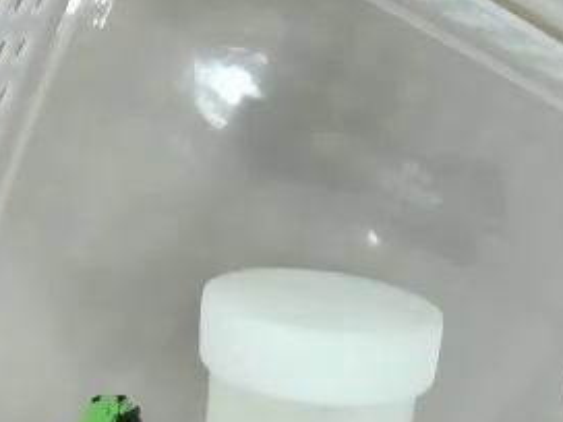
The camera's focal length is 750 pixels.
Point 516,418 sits 0.204 m from the camera.
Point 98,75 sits 0.175 m from the camera.
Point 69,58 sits 0.174 m from the camera.
